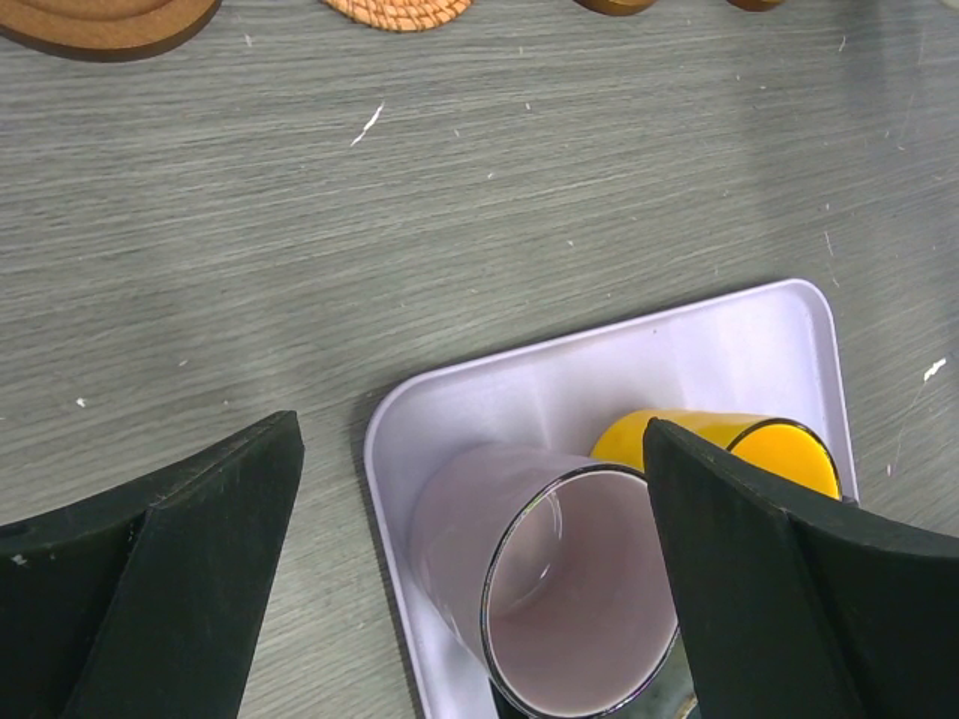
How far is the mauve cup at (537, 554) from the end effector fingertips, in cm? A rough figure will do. about 15 cm
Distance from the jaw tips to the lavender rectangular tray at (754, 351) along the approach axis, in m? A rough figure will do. about 0.15 m
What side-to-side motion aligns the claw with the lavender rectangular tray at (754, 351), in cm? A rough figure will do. right 17 cm
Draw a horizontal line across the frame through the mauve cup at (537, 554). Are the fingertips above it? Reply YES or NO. YES
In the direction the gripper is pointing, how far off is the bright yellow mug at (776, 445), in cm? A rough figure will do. about 5 cm
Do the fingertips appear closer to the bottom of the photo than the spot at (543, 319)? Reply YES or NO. YES
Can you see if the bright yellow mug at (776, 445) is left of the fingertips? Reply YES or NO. NO
